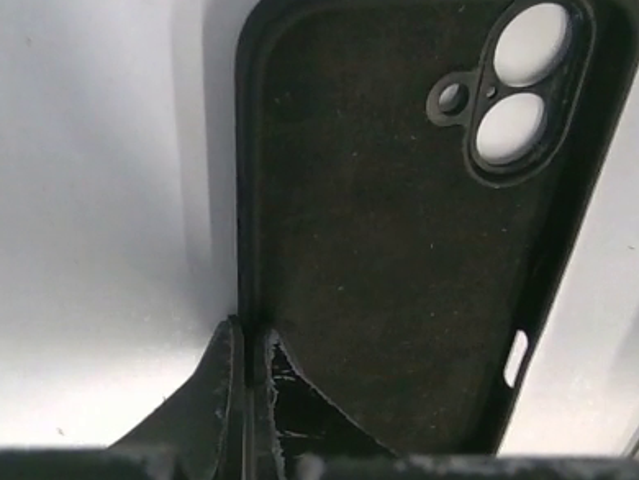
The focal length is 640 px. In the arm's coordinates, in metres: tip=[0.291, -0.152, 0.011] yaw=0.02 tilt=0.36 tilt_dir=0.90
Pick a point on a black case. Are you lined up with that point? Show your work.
Black case: pixel (395, 258)
Spot straight below the gripper: (245, 325)
Offset right in the picture ≈ 0.034 m
Offset up in the picture ≈ 0.016 m
Picture right, in the arm's axes = (cos(yaw), sin(yaw)) = (cos(0.02), sin(0.02)) = (1.000, 0.020)
Picture up, in the arm's axes = (-sin(yaw), cos(yaw)) = (-0.020, 1.000)
Move = offset right * picture right + offset up * picture up = 0.034 * (1.000, 0.020) + 0.016 * (-0.020, 1.000) = (0.034, 0.017) m
New position = tip + move = (0.291, -0.152) + (0.034, 0.017) = (0.325, -0.135) m
Distance to move = sqrt(0.034^2 + 0.017^2) = 0.038 m
Lined up (within 0.02 m)? 0.038 >= 0.02, so no
